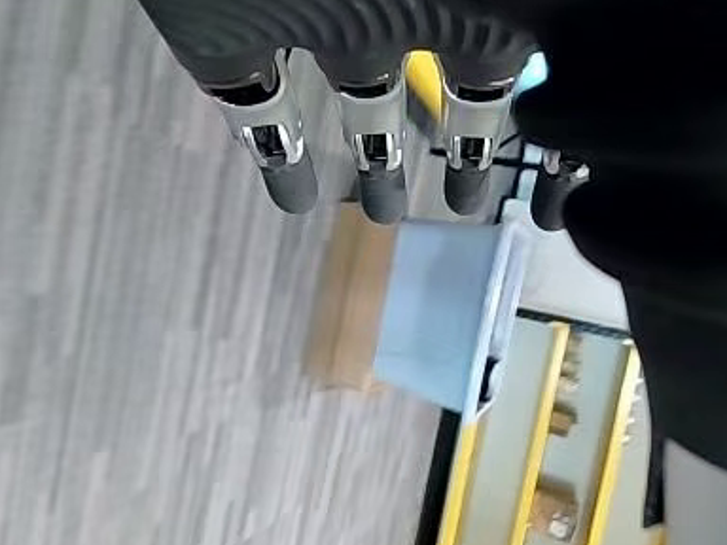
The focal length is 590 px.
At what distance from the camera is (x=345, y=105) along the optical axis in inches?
6.12

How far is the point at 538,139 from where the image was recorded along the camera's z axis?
7.1cm

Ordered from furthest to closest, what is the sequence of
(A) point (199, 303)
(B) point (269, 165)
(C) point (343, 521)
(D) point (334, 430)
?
(C) point (343, 521)
(D) point (334, 430)
(A) point (199, 303)
(B) point (269, 165)

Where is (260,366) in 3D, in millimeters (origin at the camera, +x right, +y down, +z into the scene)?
(-188, 173, 1091)

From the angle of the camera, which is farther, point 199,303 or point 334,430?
point 334,430

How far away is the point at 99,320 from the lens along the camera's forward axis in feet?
2.47

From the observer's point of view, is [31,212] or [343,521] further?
[343,521]

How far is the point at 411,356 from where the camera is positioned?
1144 mm

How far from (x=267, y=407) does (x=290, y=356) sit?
0.11 meters

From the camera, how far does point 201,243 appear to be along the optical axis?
2.918 ft

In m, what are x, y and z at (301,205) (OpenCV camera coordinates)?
(-0.019, -0.021, 0.193)

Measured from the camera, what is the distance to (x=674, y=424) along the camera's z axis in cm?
6.4

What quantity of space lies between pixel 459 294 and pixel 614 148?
1.07 meters

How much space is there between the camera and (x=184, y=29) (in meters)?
0.10

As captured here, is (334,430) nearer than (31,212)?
No

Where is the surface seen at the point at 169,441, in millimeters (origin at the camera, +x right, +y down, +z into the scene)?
(-296, 261, 916)

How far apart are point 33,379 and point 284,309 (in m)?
0.49

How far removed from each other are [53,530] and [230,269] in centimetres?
42.8

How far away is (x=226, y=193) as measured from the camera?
3.004ft

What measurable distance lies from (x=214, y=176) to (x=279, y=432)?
1.829 ft

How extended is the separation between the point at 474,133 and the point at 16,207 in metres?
0.60

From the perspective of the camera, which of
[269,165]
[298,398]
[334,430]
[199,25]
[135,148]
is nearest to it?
[199,25]

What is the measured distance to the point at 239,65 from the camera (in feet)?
0.37
